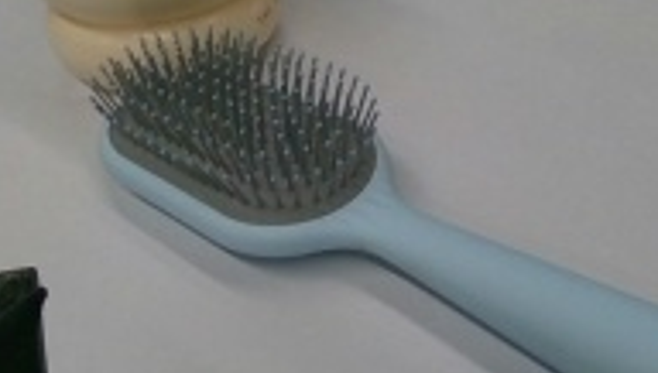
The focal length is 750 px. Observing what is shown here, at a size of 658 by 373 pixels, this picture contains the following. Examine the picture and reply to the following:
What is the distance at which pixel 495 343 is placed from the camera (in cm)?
21.4

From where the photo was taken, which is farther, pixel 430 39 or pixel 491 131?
pixel 430 39

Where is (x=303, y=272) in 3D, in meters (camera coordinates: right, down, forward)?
(-0.008, 0.028, 0.242)

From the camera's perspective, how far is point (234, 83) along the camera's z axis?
0.881 feet

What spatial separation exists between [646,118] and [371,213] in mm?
127

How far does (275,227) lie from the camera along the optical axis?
0.235m

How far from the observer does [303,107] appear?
258mm

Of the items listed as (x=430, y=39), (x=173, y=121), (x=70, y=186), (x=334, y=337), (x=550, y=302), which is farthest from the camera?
(x=430, y=39)

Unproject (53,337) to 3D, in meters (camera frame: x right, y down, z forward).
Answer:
(-0.086, 0.047, 0.231)

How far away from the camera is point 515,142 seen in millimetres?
283

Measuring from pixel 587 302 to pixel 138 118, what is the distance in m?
0.162

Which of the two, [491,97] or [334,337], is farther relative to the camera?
[491,97]

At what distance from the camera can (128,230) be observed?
264mm

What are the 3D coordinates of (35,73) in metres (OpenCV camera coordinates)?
(-0.134, -0.052, 0.346)

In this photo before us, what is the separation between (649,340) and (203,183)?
14.2cm

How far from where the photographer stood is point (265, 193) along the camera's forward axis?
23.8 cm

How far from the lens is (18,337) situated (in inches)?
2.97

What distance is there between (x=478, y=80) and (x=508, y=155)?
51 mm

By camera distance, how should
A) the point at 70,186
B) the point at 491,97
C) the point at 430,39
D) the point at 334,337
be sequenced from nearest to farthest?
the point at 334,337, the point at 70,186, the point at 491,97, the point at 430,39

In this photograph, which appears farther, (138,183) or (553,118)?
(553,118)

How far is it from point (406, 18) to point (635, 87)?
11.0cm

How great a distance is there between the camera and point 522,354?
0.211 metres

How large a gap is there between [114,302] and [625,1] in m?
0.269
